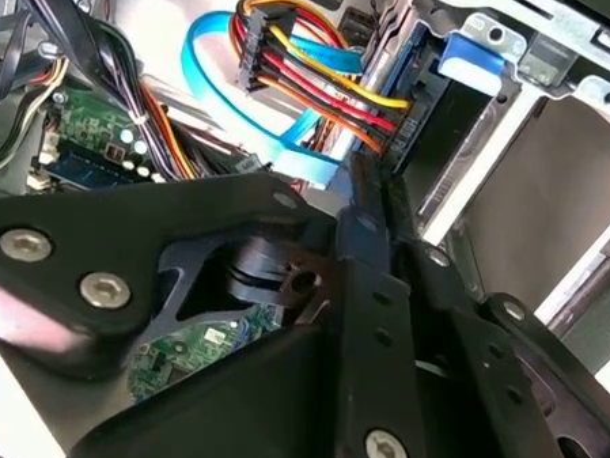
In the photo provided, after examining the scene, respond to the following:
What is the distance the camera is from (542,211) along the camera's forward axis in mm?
232

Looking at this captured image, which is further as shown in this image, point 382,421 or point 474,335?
point 474,335

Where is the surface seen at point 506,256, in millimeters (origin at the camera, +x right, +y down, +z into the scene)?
(95, 13, 250)

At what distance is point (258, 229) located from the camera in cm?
10.5

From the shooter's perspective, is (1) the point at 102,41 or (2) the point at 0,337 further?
(1) the point at 102,41

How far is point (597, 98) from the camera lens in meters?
0.138

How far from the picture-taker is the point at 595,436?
0.300 ft

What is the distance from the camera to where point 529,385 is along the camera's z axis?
86 millimetres

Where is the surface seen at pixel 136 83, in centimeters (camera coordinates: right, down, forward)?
(-7.6, -6.6, 24.5)

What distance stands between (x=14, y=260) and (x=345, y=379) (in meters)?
0.046

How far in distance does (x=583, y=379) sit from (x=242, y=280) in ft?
0.229

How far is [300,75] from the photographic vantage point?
0.474 ft

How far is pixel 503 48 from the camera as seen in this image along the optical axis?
5.32 inches

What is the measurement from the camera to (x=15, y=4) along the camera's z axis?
11.47 inches

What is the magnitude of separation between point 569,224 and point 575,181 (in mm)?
20

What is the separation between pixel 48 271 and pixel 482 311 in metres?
0.084

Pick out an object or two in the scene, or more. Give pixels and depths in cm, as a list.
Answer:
- disk (427,125): 15.5 cm

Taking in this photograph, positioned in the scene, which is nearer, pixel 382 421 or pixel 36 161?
pixel 382 421
